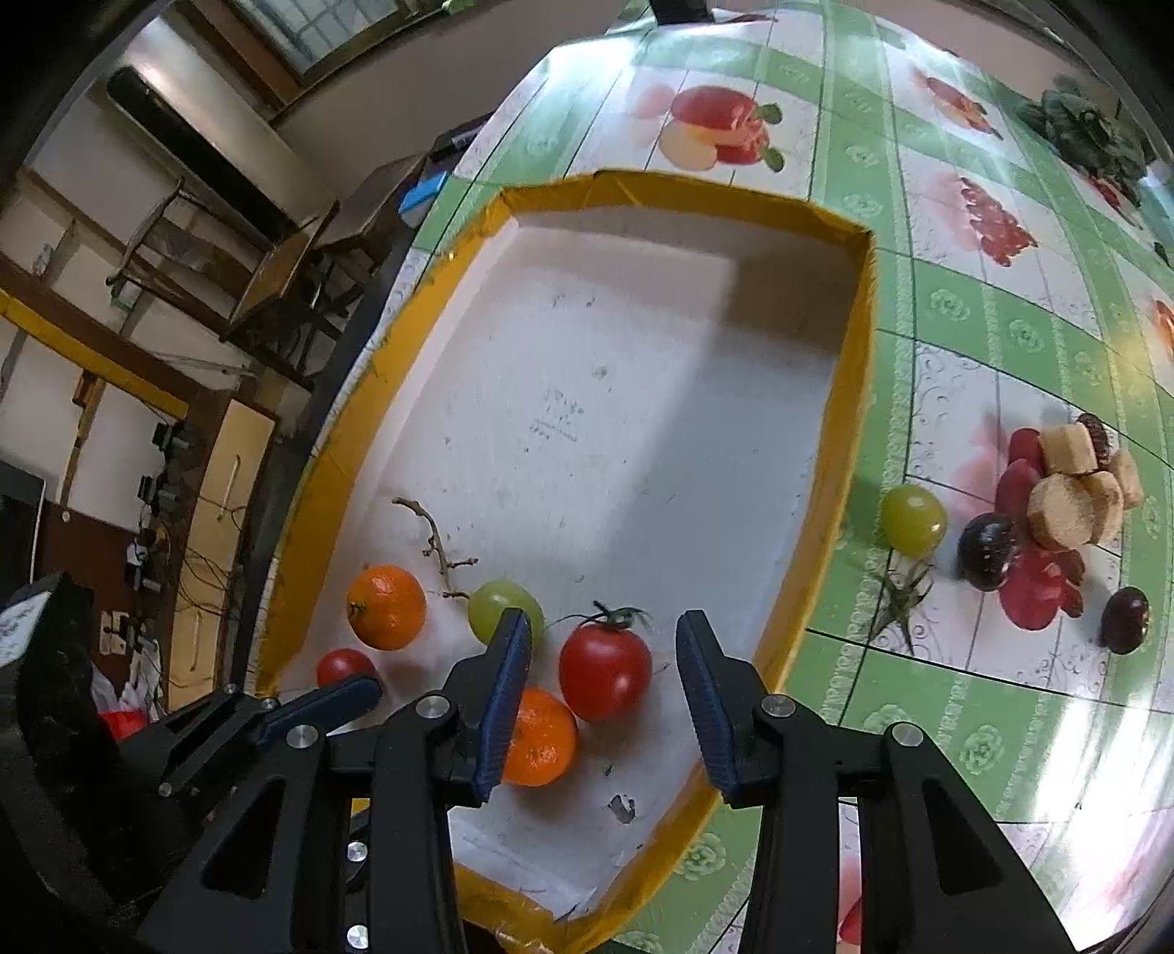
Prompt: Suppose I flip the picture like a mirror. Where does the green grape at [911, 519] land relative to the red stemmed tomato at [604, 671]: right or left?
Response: left

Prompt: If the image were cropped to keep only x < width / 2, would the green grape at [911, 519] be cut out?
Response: yes

